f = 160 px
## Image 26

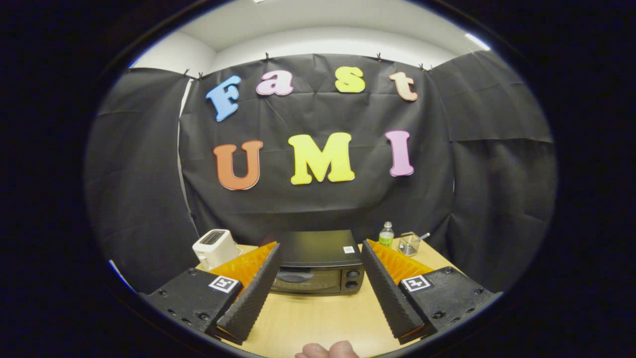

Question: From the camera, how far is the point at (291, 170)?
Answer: 83.6 centimetres

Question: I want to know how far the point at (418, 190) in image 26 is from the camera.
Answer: 86.5 centimetres

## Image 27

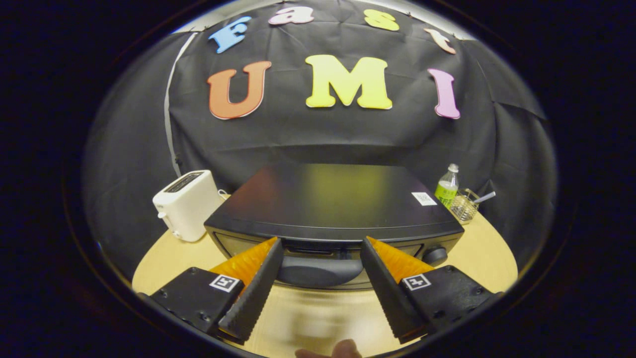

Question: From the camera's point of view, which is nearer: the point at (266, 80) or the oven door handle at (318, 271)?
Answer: the oven door handle at (318, 271)

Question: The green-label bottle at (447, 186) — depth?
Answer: 32.8 centimetres

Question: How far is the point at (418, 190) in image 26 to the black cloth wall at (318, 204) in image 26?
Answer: 62.4 centimetres

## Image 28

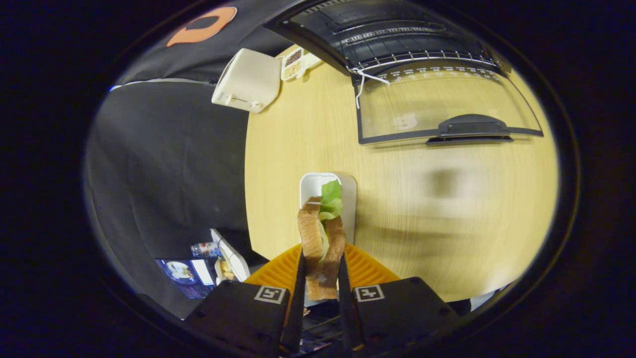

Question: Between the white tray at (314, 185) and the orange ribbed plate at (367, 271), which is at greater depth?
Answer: the white tray

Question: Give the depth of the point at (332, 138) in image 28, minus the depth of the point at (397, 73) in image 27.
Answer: -19.9 centimetres

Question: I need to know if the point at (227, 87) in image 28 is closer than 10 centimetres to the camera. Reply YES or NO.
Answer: NO

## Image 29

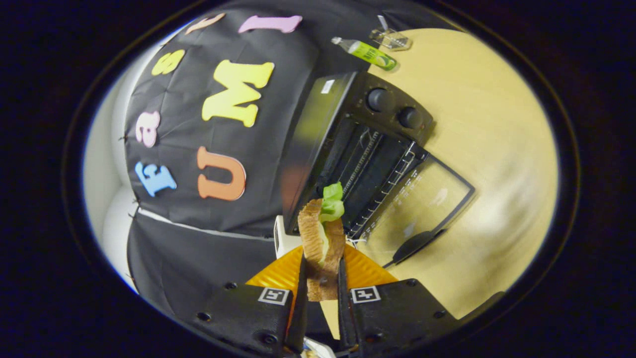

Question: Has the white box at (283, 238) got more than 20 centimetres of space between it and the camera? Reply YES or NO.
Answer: YES

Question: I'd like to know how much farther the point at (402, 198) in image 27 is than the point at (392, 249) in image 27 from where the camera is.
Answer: 9.0 centimetres

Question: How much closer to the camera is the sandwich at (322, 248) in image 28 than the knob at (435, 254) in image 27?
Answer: 2.5 centimetres

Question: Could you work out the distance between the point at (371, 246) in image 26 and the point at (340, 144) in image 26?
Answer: 77.7 centimetres

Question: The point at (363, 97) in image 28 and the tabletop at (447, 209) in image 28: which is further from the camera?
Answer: the point at (363, 97) in image 28

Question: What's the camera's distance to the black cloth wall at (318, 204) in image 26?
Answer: 85.2 centimetres

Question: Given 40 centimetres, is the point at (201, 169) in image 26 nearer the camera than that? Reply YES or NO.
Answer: NO

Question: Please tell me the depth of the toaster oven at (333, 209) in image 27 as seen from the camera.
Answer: 18.7 centimetres

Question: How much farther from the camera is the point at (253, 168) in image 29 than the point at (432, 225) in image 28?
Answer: 54.2 centimetres

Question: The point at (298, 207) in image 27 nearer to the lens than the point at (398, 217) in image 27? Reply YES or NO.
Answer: NO

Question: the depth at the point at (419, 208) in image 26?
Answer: 87.2 centimetres

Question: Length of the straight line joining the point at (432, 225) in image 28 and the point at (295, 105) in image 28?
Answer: 36.7 centimetres

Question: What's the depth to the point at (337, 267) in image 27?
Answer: 12.4 centimetres

